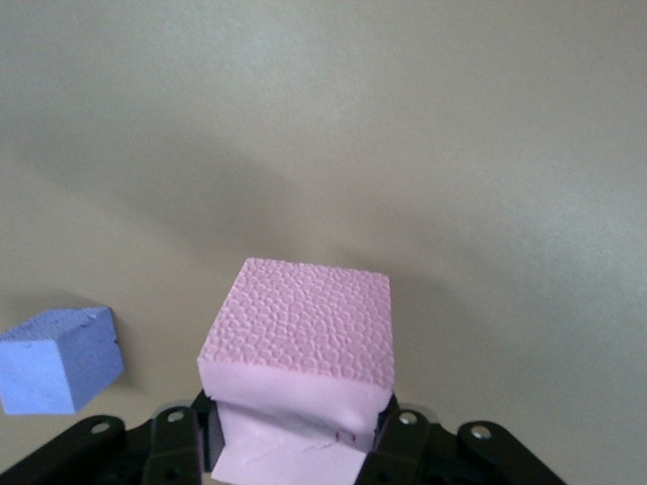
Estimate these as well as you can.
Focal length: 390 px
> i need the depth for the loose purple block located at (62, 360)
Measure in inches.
10.8
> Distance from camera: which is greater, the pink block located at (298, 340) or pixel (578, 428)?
pixel (578, 428)
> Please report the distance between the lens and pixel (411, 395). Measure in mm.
315
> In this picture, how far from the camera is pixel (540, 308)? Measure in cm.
28.4
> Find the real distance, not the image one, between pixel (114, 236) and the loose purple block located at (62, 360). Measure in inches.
3.8
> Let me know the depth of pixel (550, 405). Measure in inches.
11.9
